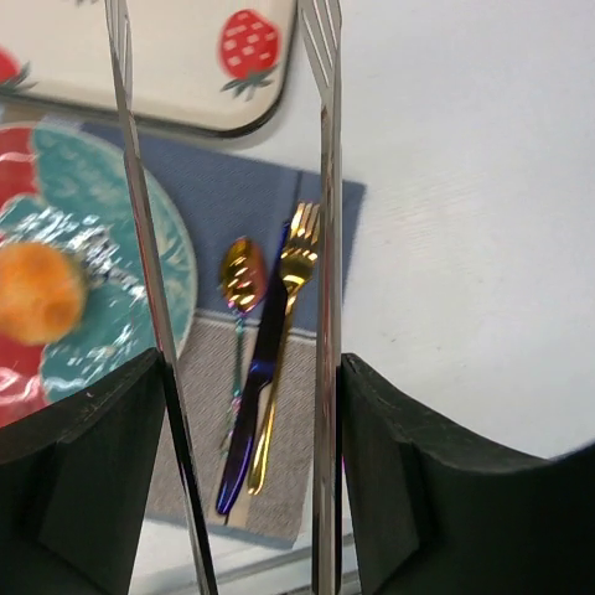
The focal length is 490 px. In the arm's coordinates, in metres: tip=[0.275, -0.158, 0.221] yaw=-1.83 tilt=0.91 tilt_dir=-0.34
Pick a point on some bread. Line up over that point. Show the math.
Bread: pixel (31, 285)
Spot straight below the gripper: (234, 336)
Offset right in the picture ~ -0.128 m
Offset up in the picture ~ 0.032 m
Picture right, in the arm's axes = (cos(yaw), sin(yaw)) = (cos(-1.83), sin(-1.83)) = (-0.256, -0.967)
Picture up, in the arm's axes = (-sin(yaw), cos(yaw)) = (0.967, -0.256)
Move = offset right * picture right + offset up * picture up = -0.128 * (-0.256, -0.967) + 0.032 * (0.967, -0.256) = (0.064, 0.116) m
Target = tip + move = (0.275, -0.158) + (0.064, 0.116) = (0.339, -0.042) m
Length of the move = sqrt(0.064**2 + 0.116**2) = 0.132 m
Lined up before the move (within 0.02 m)? 0.132 >= 0.02, so no
